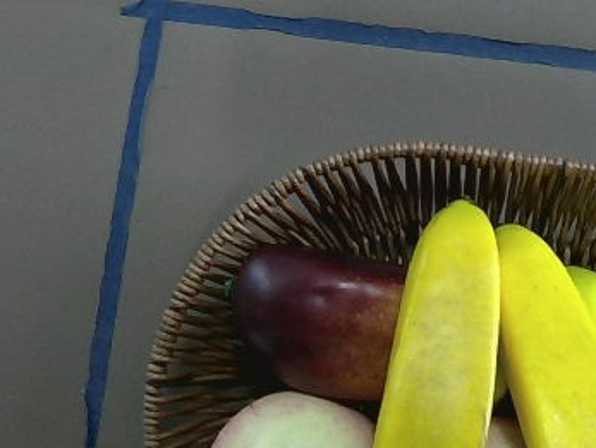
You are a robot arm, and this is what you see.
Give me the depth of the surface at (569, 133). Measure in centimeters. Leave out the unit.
36.2

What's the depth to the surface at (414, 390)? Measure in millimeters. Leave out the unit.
272

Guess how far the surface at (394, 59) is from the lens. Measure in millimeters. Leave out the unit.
376

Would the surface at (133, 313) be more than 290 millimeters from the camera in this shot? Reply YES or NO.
YES.

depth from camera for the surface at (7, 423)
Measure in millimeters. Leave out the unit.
407

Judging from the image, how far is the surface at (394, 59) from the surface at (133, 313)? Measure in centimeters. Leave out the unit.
17.6

